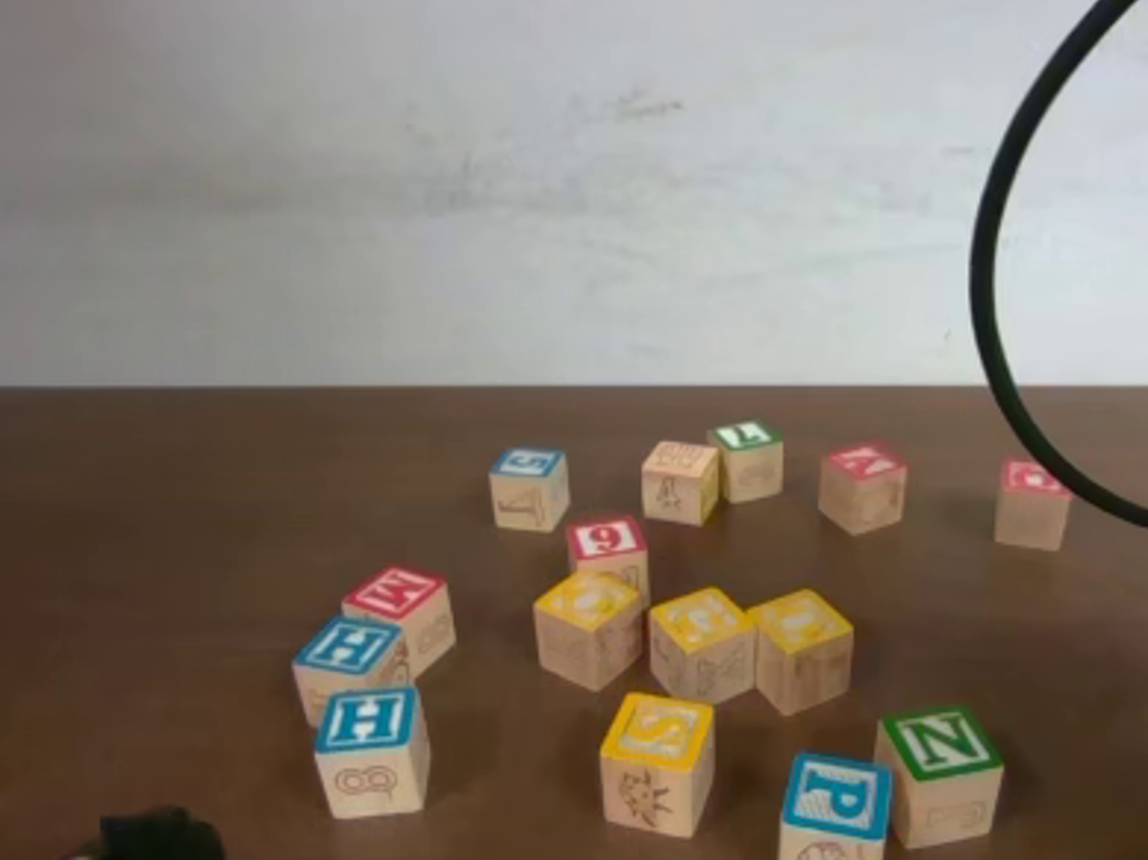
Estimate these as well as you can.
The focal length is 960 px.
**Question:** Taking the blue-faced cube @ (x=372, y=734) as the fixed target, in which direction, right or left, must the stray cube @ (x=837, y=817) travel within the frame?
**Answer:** left

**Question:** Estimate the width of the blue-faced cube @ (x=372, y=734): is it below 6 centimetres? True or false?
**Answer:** true

